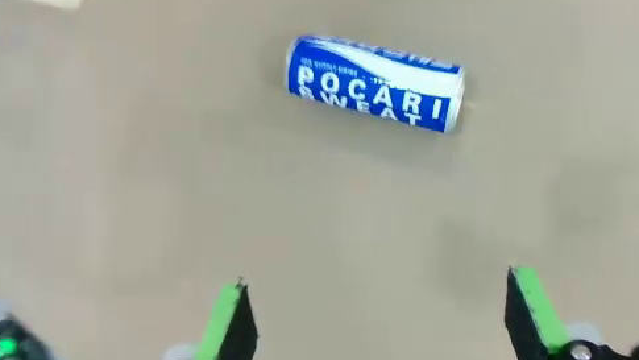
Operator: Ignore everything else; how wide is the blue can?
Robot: 5.0 cm
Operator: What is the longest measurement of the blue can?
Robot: 13.3 cm
